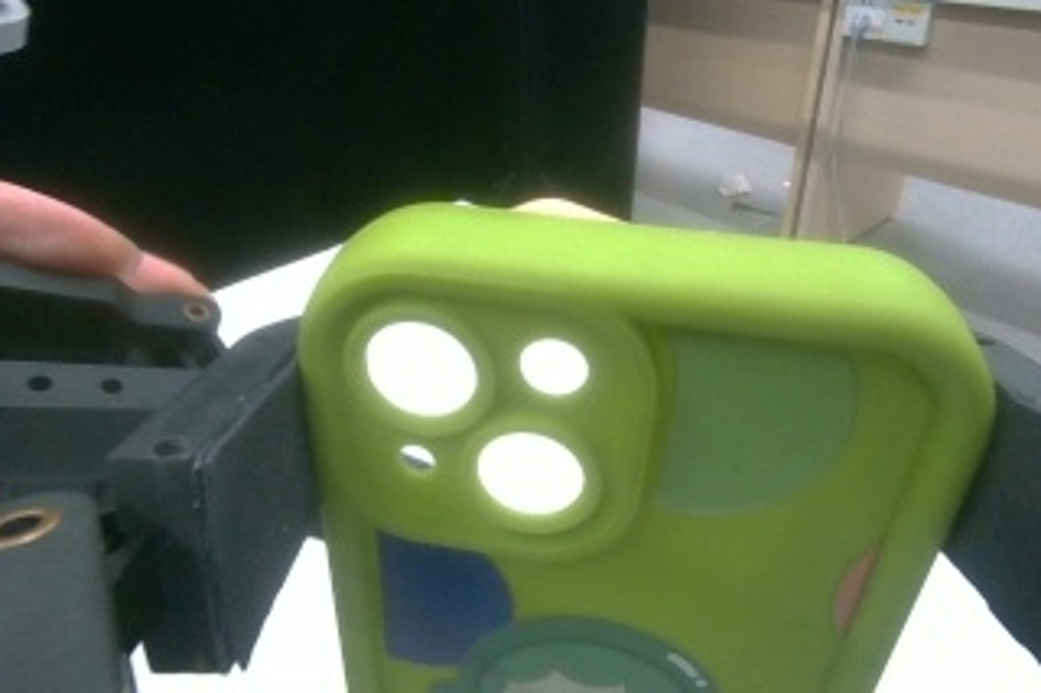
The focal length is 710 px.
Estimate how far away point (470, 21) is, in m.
1.39
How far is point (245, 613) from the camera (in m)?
0.07
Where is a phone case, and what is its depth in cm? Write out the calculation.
Location: (652, 421)
Endpoints: (313, 448), (984, 448)
Apparent size = 984 − 313 = 671 px
True size ≈ 7.6 cm
Distance from the camera = focal length × true size ÷ apparent size = 710 × 7.6 ÷ 671 = 8.0 cm
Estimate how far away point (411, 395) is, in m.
0.08
